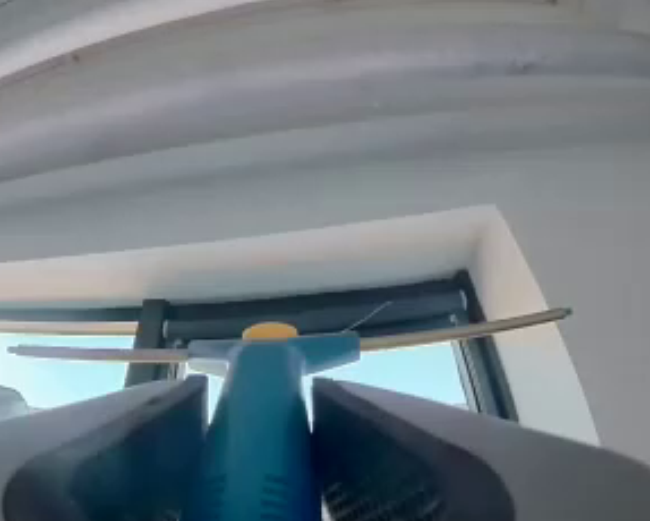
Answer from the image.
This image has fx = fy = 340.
distance camera the spot at x=170, y=96
Give it in millimeters. Tell me briefly. Answer: Close to 567 millimetres.
Find the depth of the spot at x=78, y=184. Give it in millimeters. Tell me briefly. Answer: Roughly 709 millimetres from the viewpoint.
Compare the depth of the spot at x=209, y=227 and the spot at x=302, y=517. Which is farther? Answer in a sentence. Answer: The spot at x=209, y=227 lies farther out.
